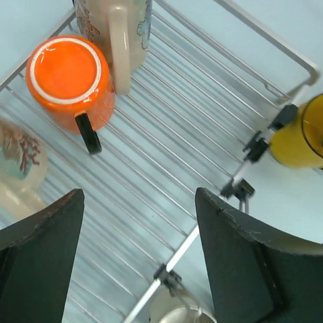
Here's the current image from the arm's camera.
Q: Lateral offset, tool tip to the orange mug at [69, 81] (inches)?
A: 2.8in to the left.
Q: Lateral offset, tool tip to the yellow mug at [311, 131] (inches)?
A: 8.7in to the right.
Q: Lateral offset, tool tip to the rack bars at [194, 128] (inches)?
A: 3.1in to the right.
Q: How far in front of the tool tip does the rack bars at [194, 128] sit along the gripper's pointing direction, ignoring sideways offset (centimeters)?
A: 20.8cm.
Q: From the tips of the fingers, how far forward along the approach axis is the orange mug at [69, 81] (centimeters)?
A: 15.0cm.
